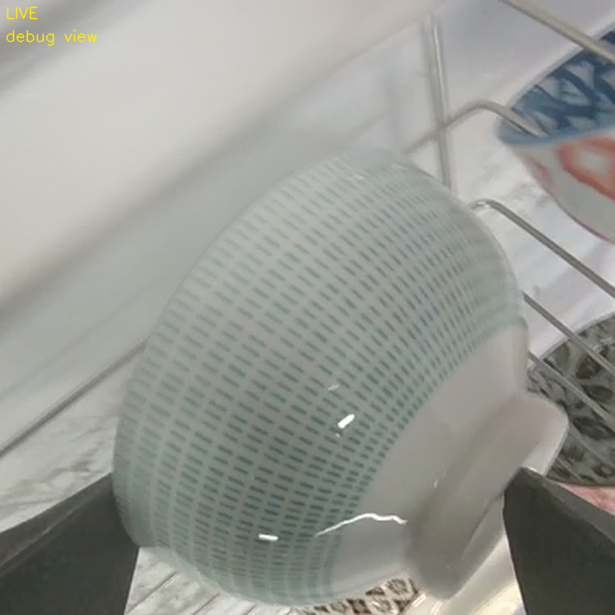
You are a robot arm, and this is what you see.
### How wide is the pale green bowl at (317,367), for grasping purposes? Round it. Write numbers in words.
seven centimetres

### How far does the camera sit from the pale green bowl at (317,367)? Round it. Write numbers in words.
eleven centimetres

